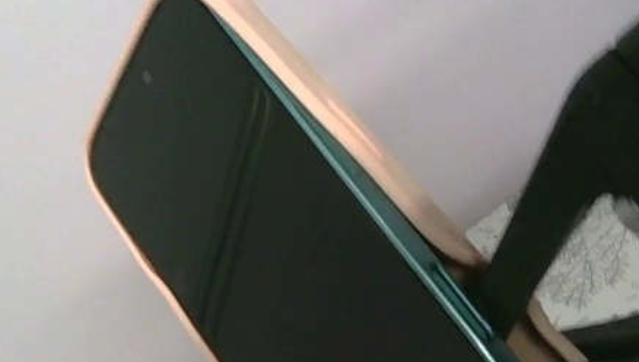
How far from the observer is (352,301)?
0.133 meters

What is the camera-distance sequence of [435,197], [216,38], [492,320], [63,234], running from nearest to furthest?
[492,320] < [216,38] < [63,234] < [435,197]

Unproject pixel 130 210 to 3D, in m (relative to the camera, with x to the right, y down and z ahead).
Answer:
(-0.051, 0.008, 0.172)

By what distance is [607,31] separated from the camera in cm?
57.0

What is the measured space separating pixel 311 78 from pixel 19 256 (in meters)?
0.311

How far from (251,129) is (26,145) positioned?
0.896 ft

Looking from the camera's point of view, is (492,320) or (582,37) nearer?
(492,320)

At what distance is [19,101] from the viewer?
0.358 metres

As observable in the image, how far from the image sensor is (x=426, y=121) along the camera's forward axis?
19.77 inches

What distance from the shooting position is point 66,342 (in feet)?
1.360

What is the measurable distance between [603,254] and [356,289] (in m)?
0.395

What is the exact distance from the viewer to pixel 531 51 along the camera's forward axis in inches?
20.98

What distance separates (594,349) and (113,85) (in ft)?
0.429

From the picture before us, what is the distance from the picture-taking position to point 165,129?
15.6 centimetres

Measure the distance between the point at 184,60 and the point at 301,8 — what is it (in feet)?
0.938

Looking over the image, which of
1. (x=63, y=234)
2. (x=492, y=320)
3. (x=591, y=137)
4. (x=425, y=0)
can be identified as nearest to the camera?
(x=591, y=137)

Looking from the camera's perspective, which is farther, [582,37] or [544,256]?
[582,37]

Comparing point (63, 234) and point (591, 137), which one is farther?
point (63, 234)

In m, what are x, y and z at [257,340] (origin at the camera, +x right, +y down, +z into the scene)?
(-0.015, 0.039, 0.153)

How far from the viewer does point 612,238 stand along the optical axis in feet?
1.562

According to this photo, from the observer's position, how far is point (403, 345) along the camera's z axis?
0.417ft

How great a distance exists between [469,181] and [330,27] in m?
0.194

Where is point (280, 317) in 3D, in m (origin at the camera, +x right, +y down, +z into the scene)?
(-0.009, 0.032, 0.147)
